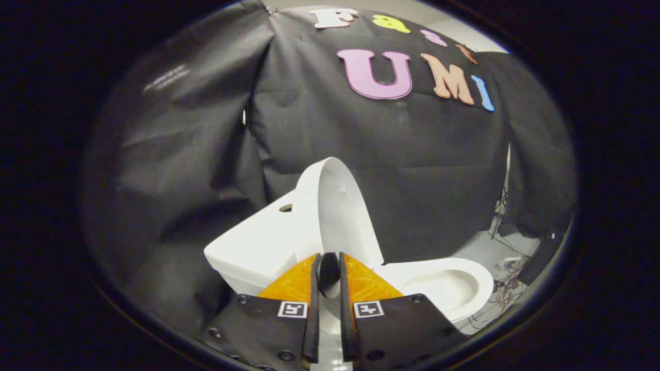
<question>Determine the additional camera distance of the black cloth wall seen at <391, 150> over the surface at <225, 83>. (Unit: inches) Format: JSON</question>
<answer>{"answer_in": 11.1}</answer>
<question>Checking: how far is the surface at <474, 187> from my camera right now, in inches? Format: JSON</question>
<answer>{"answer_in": 25.9}</answer>
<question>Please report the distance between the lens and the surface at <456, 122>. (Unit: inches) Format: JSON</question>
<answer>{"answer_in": 22.0}</answer>
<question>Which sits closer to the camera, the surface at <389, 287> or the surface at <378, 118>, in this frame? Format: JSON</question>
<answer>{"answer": "surface at <389, 287>"}</answer>
